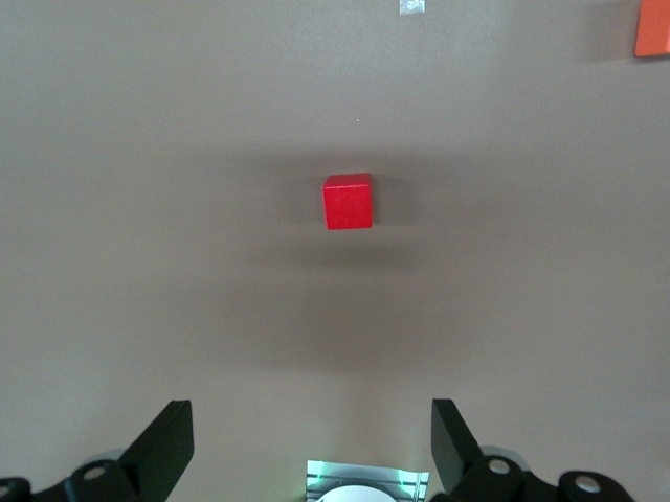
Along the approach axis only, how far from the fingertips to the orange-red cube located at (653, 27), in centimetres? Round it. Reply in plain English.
To be level with the orange-red cube located at (653, 27), the gripper must still advance 23 centimetres.
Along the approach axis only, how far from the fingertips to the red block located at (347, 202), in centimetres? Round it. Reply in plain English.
To be level with the red block located at (347, 202), the gripper must still advance 27 centimetres.
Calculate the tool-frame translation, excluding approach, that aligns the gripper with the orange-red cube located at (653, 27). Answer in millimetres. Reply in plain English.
Aligning the claw with the orange-red cube located at (653, 27) in the gripper's own frame takes 295 millimetres to the right and 250 millimetres up.
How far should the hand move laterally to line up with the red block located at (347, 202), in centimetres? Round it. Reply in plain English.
To line the gripper up with the red block located at (347, 202), it needs to move 2 centimetres to the right.
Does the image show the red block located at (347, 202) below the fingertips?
No.
